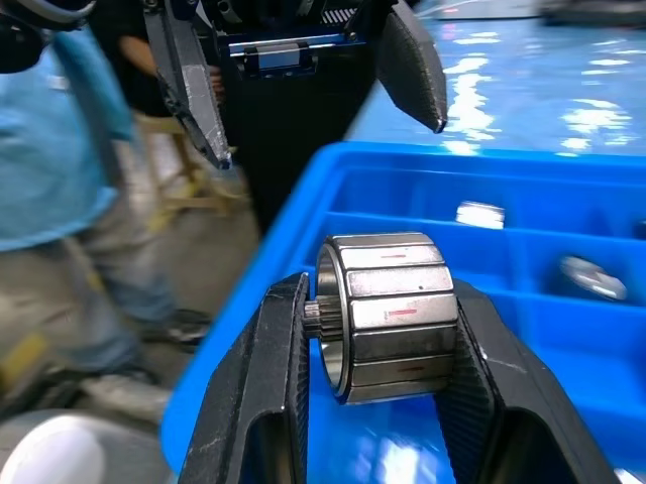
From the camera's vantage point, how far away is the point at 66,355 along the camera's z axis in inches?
35.55

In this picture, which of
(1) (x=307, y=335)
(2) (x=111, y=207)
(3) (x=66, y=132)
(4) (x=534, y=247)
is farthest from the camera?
(2) (x=111, y=207)

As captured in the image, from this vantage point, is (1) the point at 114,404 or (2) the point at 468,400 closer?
(2) the point at 468,400

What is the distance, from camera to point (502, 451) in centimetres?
6.3

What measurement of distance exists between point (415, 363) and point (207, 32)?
144 millimetres

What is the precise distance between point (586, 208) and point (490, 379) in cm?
21.4

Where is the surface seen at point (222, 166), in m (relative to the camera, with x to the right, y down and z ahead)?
(-0.030, -0.024, 0.125)

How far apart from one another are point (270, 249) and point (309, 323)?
11.3 centimetres

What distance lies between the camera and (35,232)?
2.368 feet

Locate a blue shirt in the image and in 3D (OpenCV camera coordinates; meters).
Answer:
(61, 151), at (-0.452, -0.159, 0.694)

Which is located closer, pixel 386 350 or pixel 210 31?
pixel 386 350

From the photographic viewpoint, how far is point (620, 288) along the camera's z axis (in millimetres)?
189

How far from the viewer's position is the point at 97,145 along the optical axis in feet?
2.537

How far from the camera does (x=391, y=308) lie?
0.076m

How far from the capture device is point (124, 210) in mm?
900

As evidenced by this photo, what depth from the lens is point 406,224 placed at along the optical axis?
219 mm

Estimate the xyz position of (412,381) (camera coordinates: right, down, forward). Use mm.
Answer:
(18, 27, 77)

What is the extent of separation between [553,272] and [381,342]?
170 mm
